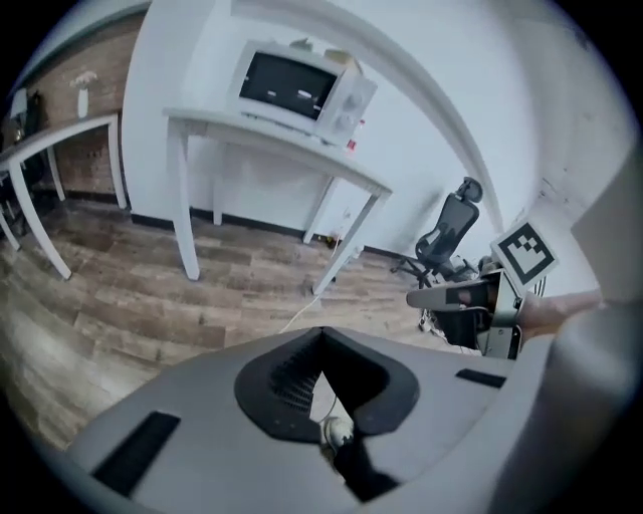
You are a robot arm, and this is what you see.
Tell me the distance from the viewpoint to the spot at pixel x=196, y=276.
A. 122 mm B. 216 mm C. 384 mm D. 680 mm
D. 680 mm
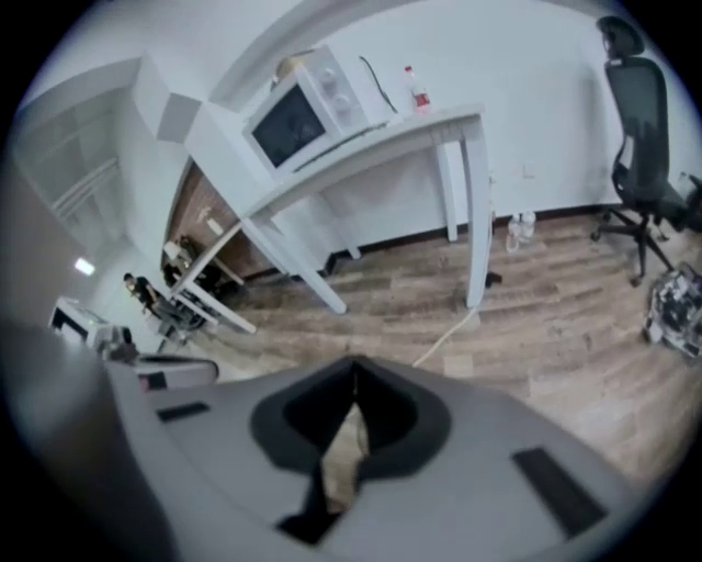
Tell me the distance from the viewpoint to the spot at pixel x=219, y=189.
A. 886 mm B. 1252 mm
A. 886 mm
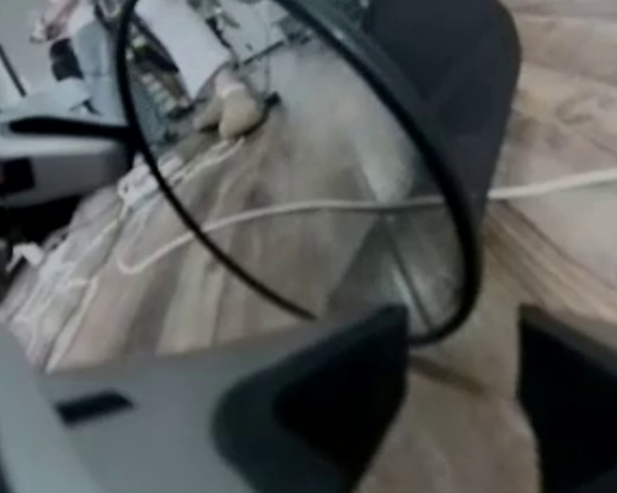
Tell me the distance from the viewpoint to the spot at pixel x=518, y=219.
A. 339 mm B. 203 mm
B. 203 mm
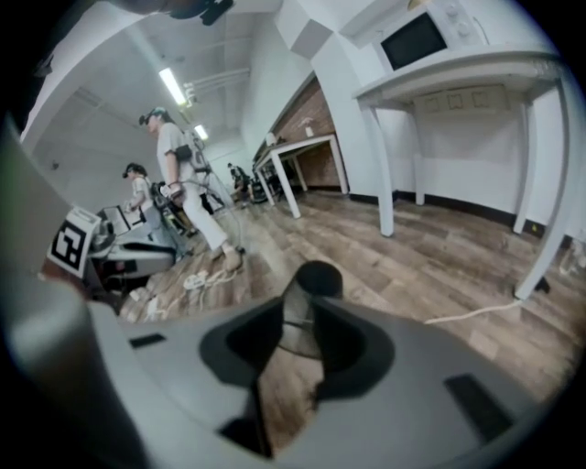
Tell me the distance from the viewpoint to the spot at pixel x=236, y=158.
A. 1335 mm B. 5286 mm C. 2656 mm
B. 5286 mm
